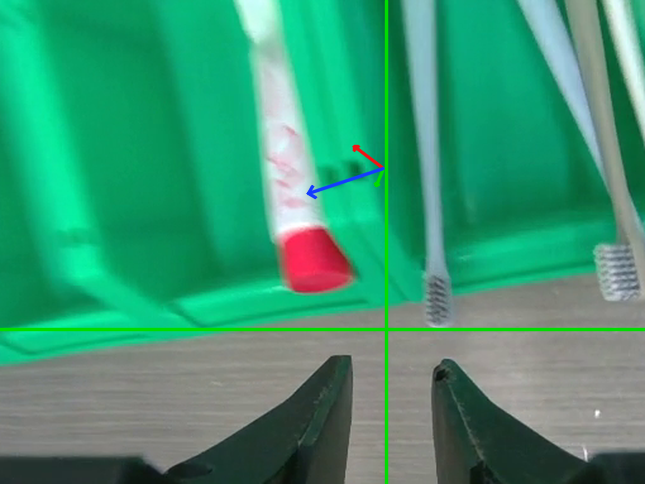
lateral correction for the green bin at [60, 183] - left
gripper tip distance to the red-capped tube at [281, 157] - 11.0 cm
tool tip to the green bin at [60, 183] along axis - 9.5 cm
